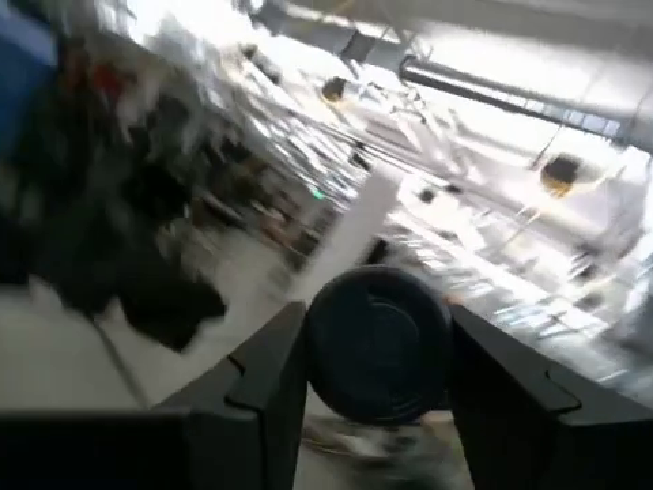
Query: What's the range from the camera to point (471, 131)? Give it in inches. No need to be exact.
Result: 164 inches
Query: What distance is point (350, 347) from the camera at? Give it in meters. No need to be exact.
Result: 0.09 meters
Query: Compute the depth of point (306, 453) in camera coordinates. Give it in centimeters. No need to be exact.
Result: 324 centimeters
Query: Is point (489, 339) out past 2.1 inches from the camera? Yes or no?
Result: Yes
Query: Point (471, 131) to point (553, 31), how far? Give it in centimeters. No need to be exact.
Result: 133 centimeters
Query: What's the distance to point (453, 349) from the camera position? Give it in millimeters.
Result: 90 millimeters
